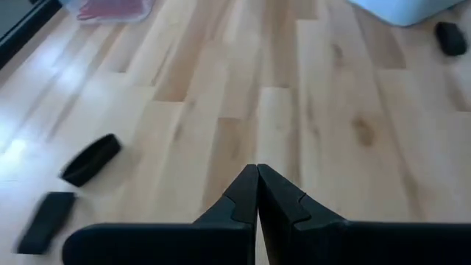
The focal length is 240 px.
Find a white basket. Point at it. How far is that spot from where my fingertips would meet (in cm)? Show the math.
Where the fingertips would meet: at (259, 176), depth ≈ 11.0 cm
White basket: at (110, 12), depth ≈ 36.6 cm
Forward = object depth − fingertip depth = 36.6 − 11.0 = 25.6 cm
Right of the fingertips ≈ -20.6 cm
Down from the fingertips ≈ -20.9 cm
Total distance = √(forward² + right² + down²) = √(25.6² + (-20.6)² + (-20.9)²) = 38.9 cm
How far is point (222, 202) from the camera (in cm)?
6.8
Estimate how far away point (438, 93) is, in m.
0.263
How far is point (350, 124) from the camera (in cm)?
24.7
